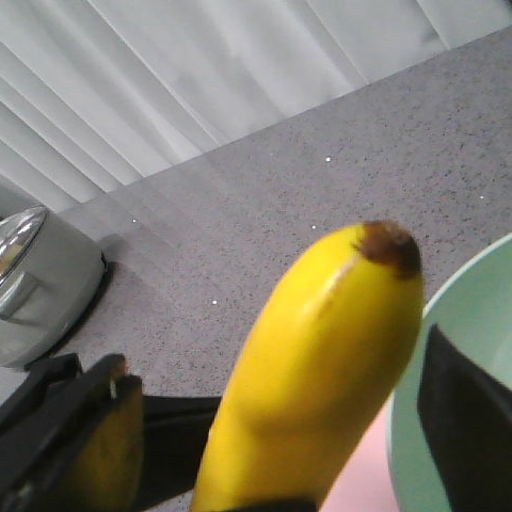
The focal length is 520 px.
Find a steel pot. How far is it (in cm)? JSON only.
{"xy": [27, 274], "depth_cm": 77.2}
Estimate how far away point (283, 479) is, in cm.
12.4
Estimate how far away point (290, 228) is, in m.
0.614
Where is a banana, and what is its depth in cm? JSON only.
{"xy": [323, 360], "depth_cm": 10.6}
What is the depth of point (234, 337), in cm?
54.7
